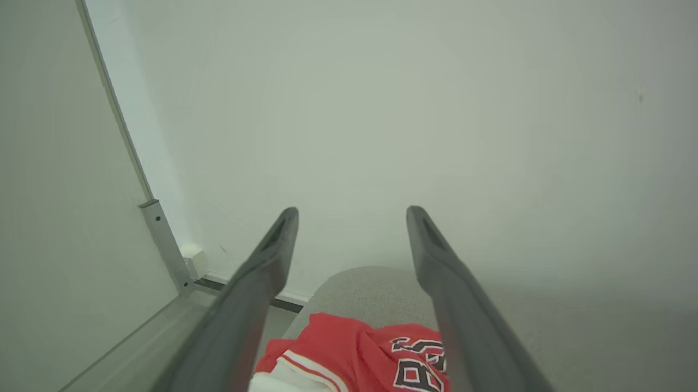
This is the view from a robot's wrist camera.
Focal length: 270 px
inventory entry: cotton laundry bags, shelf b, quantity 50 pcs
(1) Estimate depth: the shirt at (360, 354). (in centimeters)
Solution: 25.0 cm
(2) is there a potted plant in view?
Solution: no, there's no potted plant in view.
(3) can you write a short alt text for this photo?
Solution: a gripper's two fingers reach toward a crumpled piece of clothing on a rounded grey surface by a plain wall.
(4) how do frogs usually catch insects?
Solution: they usually flick out a sticky tongue to grab them.
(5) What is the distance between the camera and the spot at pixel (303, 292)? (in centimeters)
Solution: 71.6 cm
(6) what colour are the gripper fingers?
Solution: dark grey
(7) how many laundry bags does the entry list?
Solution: 50 pcs
